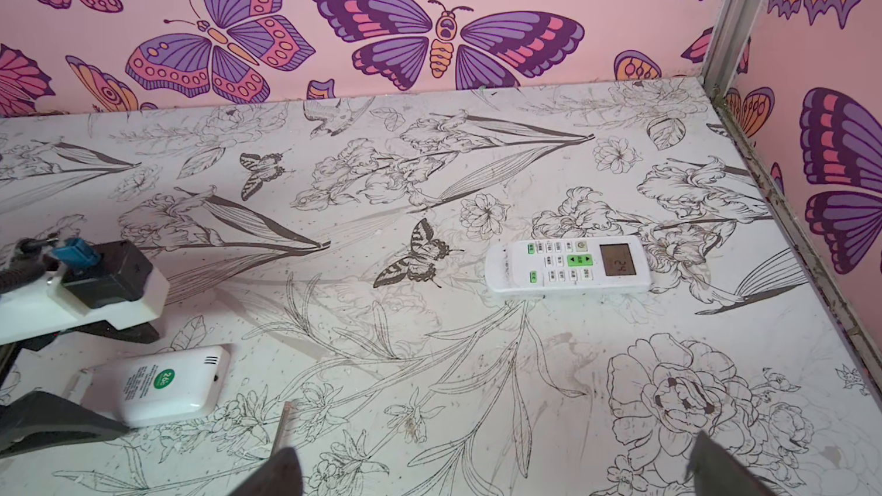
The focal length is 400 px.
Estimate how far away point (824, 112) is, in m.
0.408
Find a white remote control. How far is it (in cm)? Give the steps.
Position in the image: (604, 263)
Edge pixels: (485, 270), (647, 263)
Apparent size = √((647 - 485)² + (270 - 263)²) = 162 px
Physical size ≈ 14.7 cm
Depth = focal length × physical size / apparent size = 400 × 14.7 / 162 = 36.3 cm
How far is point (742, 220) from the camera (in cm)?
40.0
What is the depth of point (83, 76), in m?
0.629
